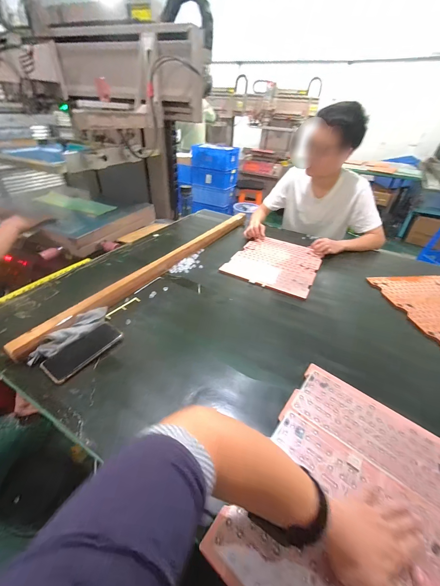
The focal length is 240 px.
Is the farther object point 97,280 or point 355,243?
point 355,243

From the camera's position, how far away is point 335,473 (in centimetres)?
38.4

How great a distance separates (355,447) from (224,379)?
0.27m

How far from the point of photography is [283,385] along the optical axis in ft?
1.67

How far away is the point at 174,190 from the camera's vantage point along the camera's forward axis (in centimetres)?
142.2

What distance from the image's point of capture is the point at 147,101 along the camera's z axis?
3.172 ft

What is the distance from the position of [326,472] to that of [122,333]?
0.50 m

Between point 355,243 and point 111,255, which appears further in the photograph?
point 355,243

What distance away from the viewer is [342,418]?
45.6cm

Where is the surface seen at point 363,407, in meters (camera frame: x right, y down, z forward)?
(0.283, 0.228, 0.473)

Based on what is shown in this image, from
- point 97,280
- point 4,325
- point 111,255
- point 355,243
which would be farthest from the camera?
point 355,243

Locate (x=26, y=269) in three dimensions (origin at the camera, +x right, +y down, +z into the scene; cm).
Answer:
(-93.8, -11.4, 115.6)

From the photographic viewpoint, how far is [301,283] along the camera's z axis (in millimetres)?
814

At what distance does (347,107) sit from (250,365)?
3.197 feet

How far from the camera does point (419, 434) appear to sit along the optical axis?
0.43 meters

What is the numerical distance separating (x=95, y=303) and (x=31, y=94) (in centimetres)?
136.6

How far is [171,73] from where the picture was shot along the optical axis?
99.1 centimetres

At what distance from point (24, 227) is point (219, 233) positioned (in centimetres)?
77.0

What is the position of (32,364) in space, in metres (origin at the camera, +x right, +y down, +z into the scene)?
(-0.404, 0.154, 0.513)

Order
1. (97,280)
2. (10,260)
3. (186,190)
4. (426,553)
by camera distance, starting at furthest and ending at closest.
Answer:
(186,190)
(10,260)
(97,280)
(426,553)

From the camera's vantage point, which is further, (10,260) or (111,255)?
(10,260)

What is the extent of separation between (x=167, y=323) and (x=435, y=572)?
0.60 meters

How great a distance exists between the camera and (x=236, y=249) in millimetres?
1005
